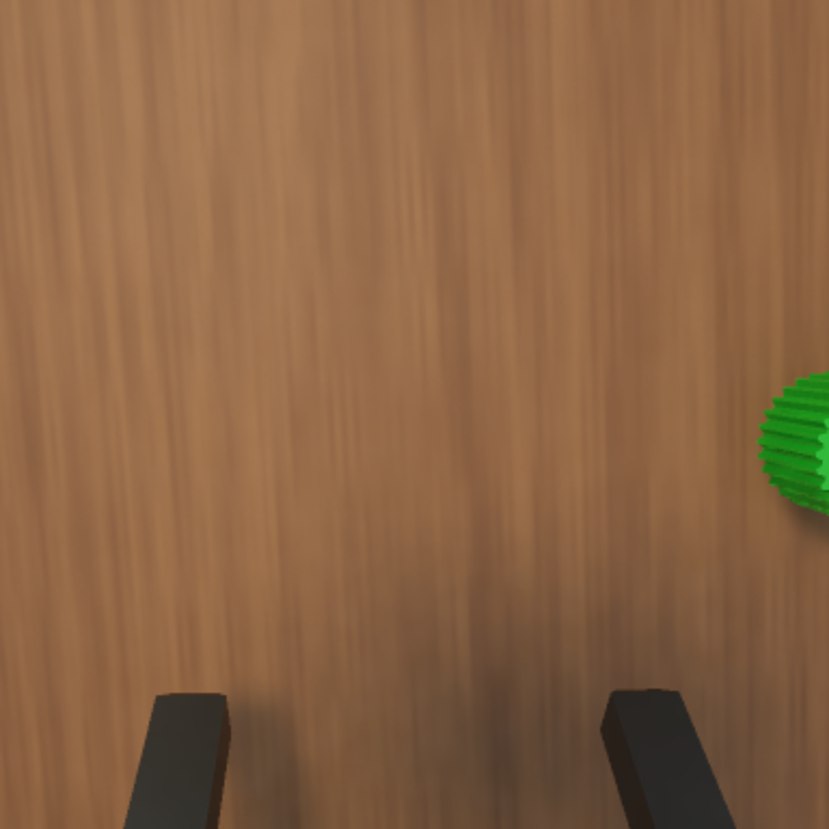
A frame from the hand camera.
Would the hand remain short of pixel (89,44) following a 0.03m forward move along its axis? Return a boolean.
True
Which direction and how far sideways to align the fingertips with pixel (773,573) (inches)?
Right 2.6in
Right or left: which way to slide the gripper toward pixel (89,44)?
Left
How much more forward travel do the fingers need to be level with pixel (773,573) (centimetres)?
2.7cm
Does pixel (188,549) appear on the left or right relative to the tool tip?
Left
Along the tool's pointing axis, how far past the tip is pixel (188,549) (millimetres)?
27mm
